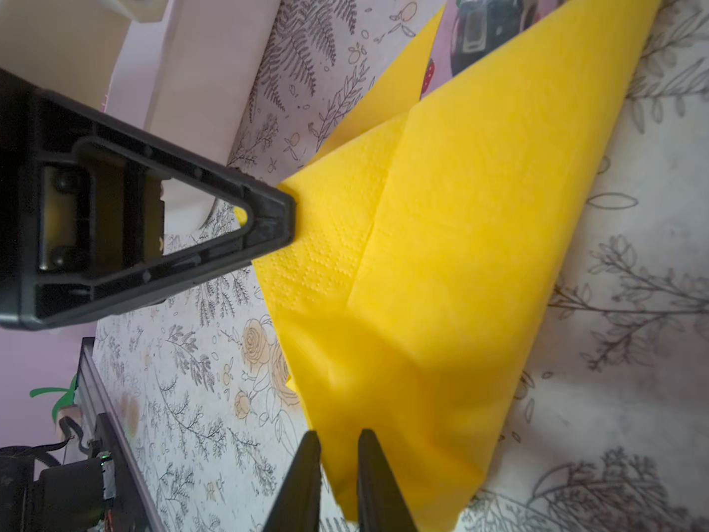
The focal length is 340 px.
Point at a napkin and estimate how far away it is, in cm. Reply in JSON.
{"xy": [441, 191], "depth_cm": 9.4}
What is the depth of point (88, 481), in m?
0.352
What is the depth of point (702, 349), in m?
0.080
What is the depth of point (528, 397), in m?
0.104
